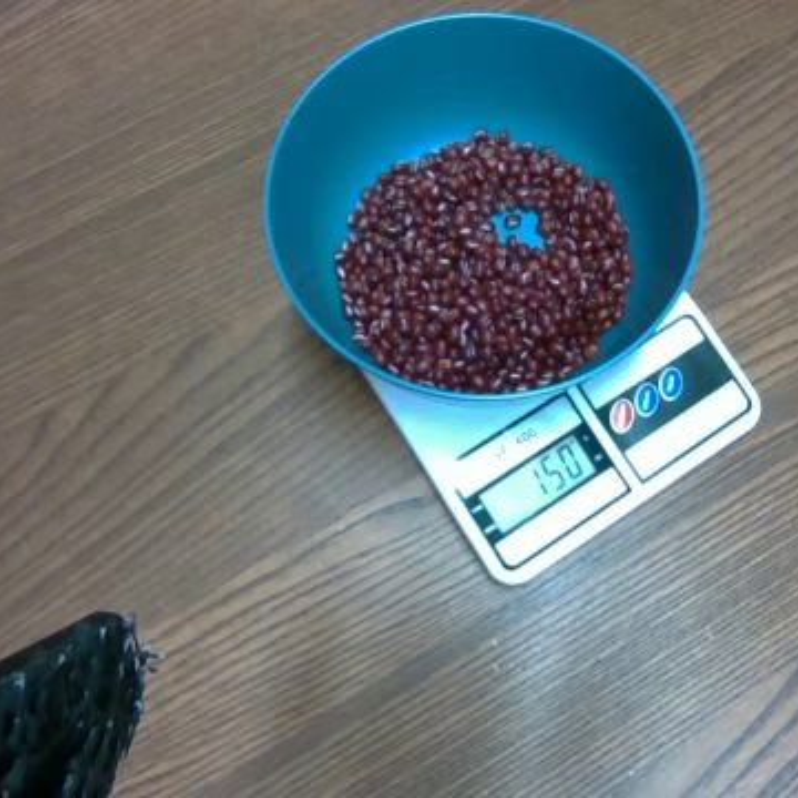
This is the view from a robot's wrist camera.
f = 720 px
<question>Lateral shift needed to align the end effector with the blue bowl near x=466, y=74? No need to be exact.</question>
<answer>11 mm left</answer>
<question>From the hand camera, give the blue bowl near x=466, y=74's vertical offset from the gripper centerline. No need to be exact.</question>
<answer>62 mm up</answer>
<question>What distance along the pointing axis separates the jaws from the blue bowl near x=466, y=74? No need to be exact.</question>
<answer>281 mm</answer>
